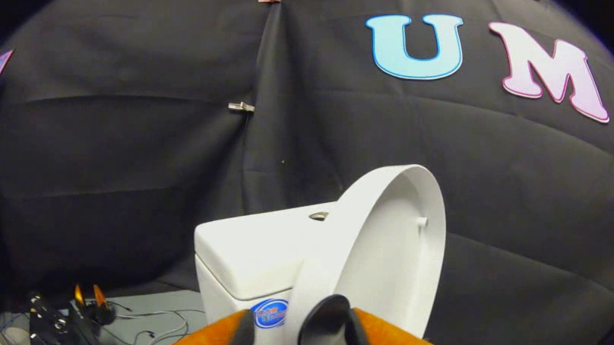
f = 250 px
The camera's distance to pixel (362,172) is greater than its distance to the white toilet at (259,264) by 24.7 inches.
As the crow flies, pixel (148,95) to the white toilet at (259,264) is 34.3 inches.
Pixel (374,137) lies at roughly 30.4 inches from the camera.
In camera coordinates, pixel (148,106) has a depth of 29.1 inches.
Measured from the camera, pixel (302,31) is 39.5 inches away.
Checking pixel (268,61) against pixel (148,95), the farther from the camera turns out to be pixel (268,61).
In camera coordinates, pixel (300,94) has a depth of 39.9 inches.
